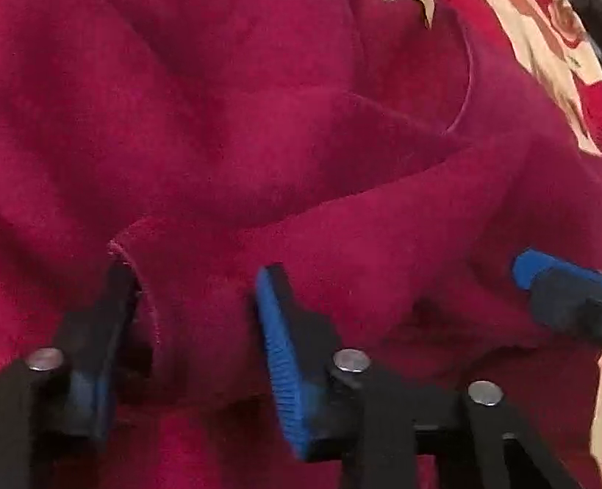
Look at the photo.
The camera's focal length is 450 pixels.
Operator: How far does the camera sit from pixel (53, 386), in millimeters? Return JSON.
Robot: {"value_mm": 70}
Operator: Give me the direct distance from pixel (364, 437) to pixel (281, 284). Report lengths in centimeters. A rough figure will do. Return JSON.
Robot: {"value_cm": 5}
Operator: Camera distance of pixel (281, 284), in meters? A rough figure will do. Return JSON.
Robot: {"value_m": 0.11}
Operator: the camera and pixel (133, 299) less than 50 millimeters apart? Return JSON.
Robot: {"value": false}
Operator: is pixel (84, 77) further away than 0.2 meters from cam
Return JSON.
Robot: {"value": false}
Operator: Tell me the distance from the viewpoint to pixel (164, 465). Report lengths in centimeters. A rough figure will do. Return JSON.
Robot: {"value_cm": 13}
